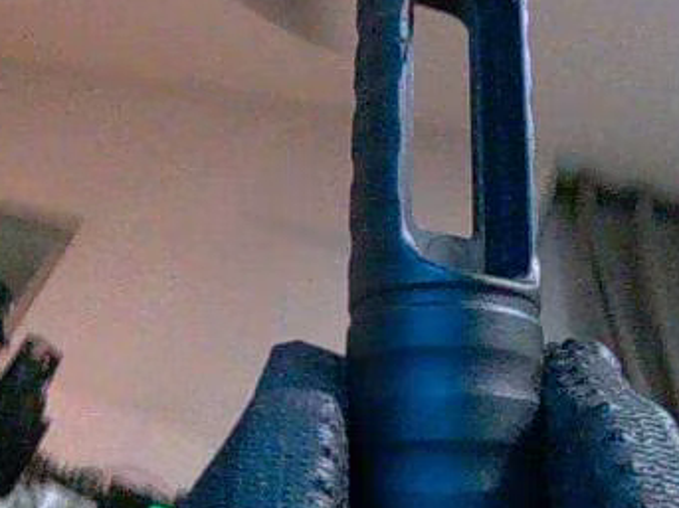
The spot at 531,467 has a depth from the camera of 8.1 centimeters.
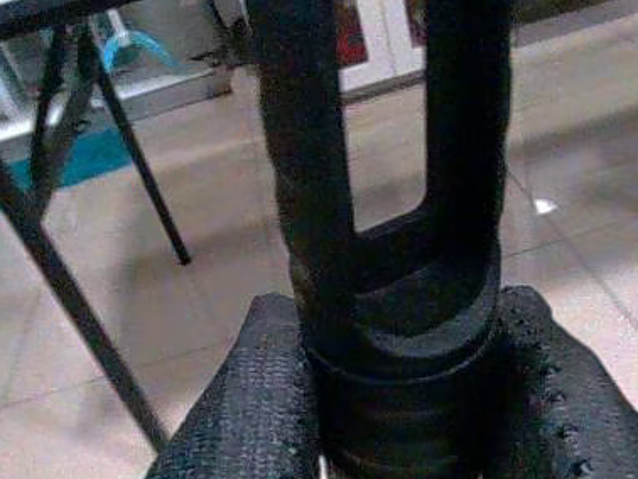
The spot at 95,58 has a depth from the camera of 114.8 centimeters.
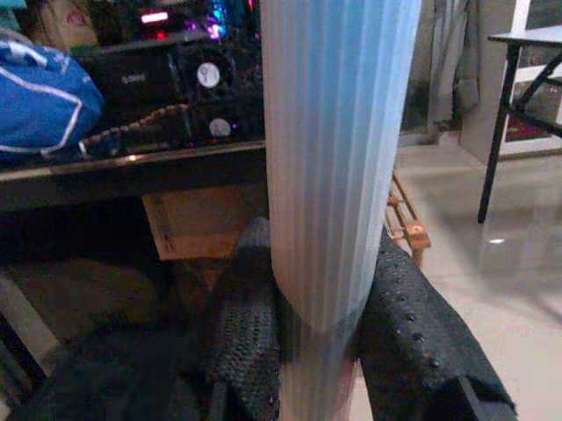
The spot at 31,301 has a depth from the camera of 90.1 centimeters.
